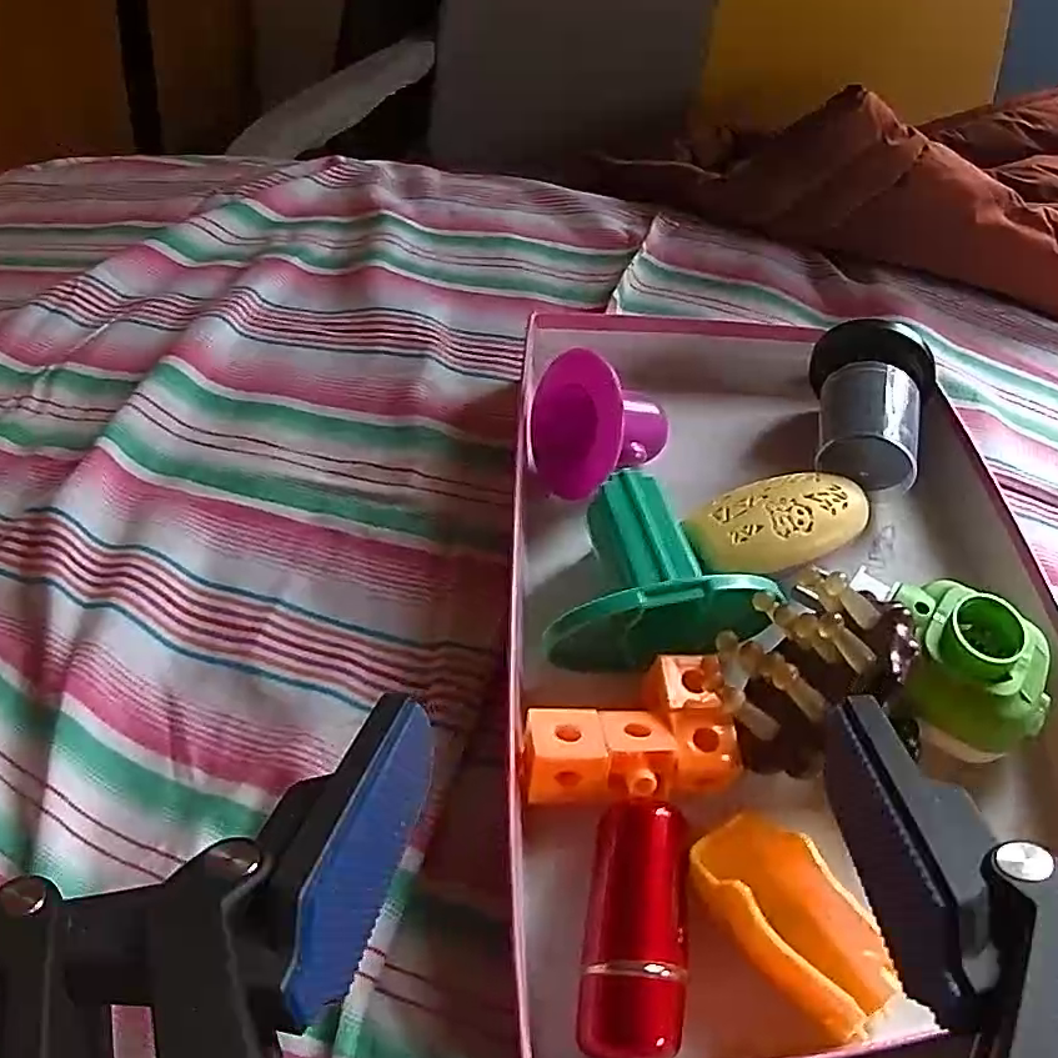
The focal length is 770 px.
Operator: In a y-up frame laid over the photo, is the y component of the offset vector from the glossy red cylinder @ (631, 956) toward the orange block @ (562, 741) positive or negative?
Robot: positive
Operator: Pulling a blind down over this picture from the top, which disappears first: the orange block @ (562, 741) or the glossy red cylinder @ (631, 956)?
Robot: the orange block
